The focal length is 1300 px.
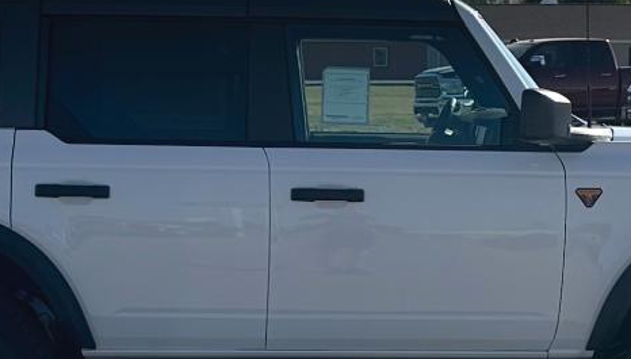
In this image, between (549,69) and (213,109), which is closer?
(213,109)

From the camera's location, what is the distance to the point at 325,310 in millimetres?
4987

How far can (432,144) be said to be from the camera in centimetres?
512

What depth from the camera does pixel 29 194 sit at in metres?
4.89

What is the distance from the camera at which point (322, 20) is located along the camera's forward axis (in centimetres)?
516

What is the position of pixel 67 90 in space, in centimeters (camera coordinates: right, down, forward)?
(-97, -35, 506)

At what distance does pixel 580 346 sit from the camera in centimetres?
512

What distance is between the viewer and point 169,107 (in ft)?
16.6

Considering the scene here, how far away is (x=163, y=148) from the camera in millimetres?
4977

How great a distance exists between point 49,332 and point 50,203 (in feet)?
1.83

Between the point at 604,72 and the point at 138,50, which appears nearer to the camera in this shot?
the point at 138,50

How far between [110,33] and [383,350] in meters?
1.64

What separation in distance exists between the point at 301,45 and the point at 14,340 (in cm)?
159

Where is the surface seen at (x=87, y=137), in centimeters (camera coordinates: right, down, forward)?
(-88, -16, 501)

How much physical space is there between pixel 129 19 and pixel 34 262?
1027mm

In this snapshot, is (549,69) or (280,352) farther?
(549,69)

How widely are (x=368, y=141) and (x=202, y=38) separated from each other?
770mm

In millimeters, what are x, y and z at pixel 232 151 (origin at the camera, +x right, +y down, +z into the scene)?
(-320, -109, 4994)

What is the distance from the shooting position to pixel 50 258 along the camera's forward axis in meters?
4.93

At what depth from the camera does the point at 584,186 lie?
503 centimetres

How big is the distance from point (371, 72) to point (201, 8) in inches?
28.1
